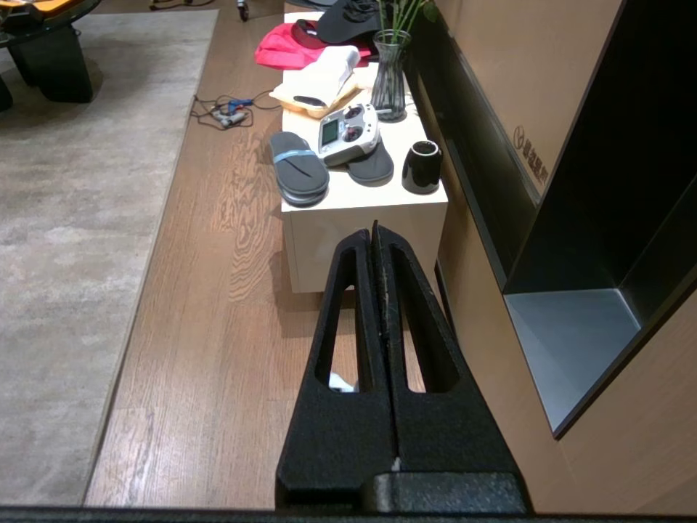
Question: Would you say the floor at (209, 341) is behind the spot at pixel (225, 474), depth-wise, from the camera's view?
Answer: Yes

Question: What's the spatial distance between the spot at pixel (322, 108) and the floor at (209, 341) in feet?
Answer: Roughly 2 ft in a straight line.

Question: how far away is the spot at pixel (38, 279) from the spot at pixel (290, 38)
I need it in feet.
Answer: Just about 4 ft.

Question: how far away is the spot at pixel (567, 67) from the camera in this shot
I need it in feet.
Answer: The spot at pixel (567, 67) sits about 2 ft away.

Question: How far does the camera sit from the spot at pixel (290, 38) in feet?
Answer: 5 ft or so.

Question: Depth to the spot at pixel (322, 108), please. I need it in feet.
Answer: It's 4 ft away.

